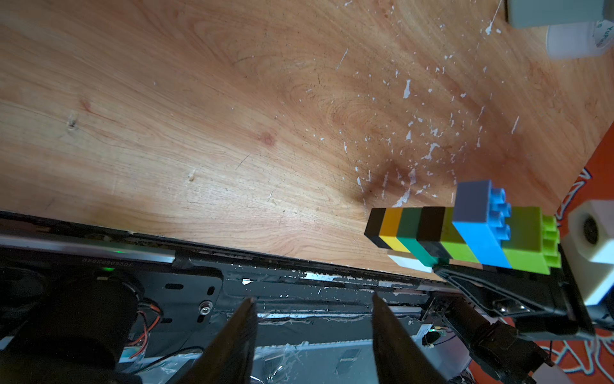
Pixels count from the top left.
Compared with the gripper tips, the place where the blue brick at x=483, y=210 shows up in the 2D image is higher.
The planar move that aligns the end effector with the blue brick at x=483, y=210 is 12 cm right and 1 cm up.
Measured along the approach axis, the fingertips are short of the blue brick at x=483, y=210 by 6 cm.
